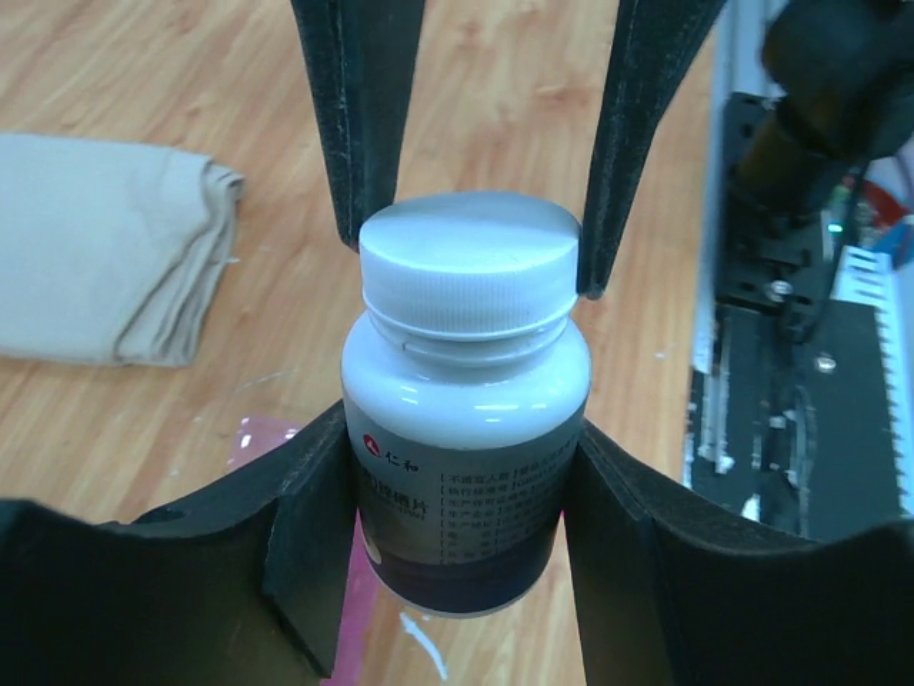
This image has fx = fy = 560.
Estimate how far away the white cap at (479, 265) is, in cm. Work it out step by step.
Physical span: about 3.6 cm
Endpoints: (362, 265), (576, 265)
Apparent span = 576 - 362 = 214 px
Depth = focal length * physical span / apparent span = 560 * 3.6 / 214 = 9.4 cm
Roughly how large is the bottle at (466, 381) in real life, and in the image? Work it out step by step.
Physical span: about 9.0 cm
Endpoints: (466, 192), (466, 616)
Apparent span = 616 - 192 = 424 px
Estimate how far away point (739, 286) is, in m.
0.351
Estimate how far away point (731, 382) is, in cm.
32.5
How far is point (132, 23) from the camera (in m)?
0.442
